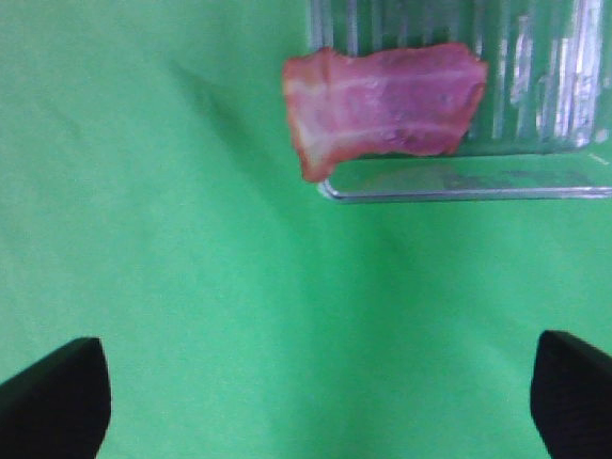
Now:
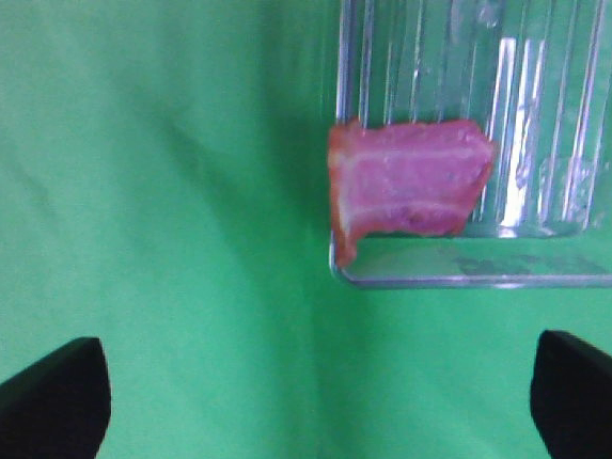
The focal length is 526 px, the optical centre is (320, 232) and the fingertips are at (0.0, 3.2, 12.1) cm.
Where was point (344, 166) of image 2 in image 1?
[303, 94]
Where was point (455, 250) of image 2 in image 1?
[451, 167]
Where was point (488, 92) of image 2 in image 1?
[476, 13]
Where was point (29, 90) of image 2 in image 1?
[52, 37]
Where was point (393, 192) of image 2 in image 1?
[386, 116]
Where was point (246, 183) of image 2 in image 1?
[248, 112]
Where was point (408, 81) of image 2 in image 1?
[395, 8]
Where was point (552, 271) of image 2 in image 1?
[537, 184]
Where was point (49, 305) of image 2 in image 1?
[91, 221]
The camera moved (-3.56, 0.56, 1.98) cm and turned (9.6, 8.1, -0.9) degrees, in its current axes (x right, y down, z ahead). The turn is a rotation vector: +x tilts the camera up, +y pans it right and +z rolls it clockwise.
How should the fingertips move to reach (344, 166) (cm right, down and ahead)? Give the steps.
Match in image 1: (303, 94)
Lens distortion: small
Without the rotation = (303, 94) rotated by (-9.6, -8.1, 0.9) degrees = (231, 183)
Shift in x = 231 - 344 = -113 px
Pixels from centre = 231 - 320 = -89 px
Depth = (focal length × move right - pixels from centre × move ahead) / shift = (526 × (-3.56) - (-89) × 1.98) / (-113) = (-1872.56 - (-176.22)) / (-113) = -1696.34 / (-113) = 15.0 cm
Right of the camera = (x - centre x) × depth / focal length = (344 - 320) × 15.0 / 526 = 0.7 cm
Down from the camera = (y - centre y) × depth / focal length = (166 - 232) × 15.0 / 526 = -1.9 cm
From the fingertips = (right, down, depth) - fingertips = (0.7, -1.9, 15.0) - (0.0, 3.2, 12.1) = (0.7, -5.1, 2.9) cm
Is that point where the fingertips would close? no
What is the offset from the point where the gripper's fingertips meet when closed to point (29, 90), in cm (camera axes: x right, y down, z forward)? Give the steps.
Match in image 1: (52, 37)
Lens distortion: small
Without the rotation = (52, 37) rotated by (-9.6, -8.1, 0.9) degrees = (-30, 115)
Shift in x = -30 - 29 = -59 px
Pixels from centre = -30 - 320 = -350 px
Depth = (focal length × move right - pixels from centre × move ahead) / shift = (526 × (-3.56) - (-350) × 1.98) / (-59) = (-1872.56 - (-693)) / (-59) = -1179.56 / (-59) = 20.0 cm
Right of the camera ≈ -10.9 cm
Down from the camera ≈ -5.4 cm
From the fingertips = (right, down, depth) - fingertips = (-10.9, -5.4, 20.0) - (0.0, 3.2, 12.1) = (-10.9, -8.6, 7.9) cm
Is that point where the fingertips would close? no
